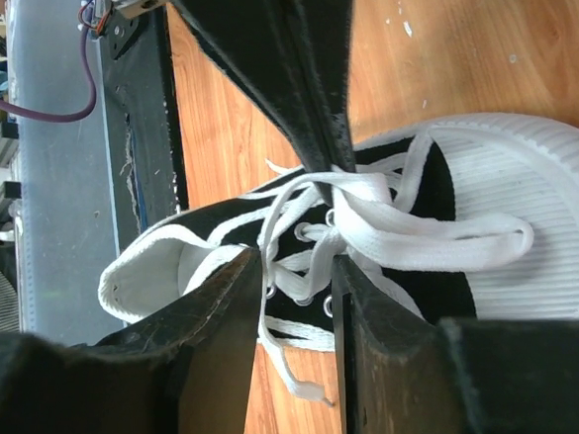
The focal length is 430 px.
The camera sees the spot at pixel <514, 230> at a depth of 115mm.
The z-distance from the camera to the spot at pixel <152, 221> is 384mm.
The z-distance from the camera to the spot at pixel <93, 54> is 494mm.
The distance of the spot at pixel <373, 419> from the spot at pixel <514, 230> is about 77mm.
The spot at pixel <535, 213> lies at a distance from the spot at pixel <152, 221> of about 329mm.
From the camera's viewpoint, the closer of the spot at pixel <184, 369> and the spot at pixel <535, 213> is the spot at pixel <184, 369>.
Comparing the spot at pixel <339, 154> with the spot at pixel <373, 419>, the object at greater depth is the spot at pixel <339, 154>.
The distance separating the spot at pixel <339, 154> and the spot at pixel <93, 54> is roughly 464mm.
